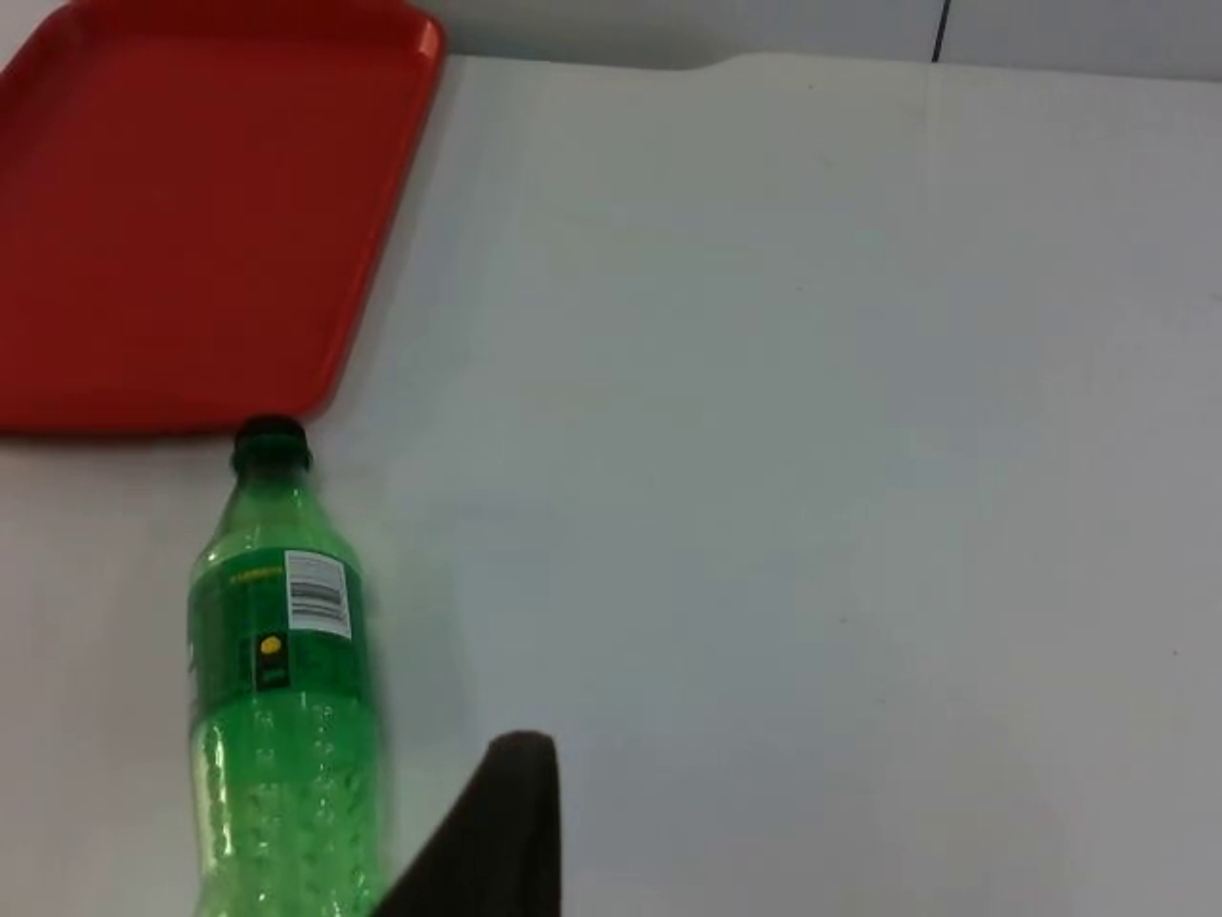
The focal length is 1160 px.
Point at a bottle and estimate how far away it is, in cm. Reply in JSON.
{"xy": [287, 746], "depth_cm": 36.5}
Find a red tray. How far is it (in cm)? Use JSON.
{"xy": [205, 153], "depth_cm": 64.8}
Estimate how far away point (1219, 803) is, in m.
0.41
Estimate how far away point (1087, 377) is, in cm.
53.6
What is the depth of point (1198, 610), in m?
0.46
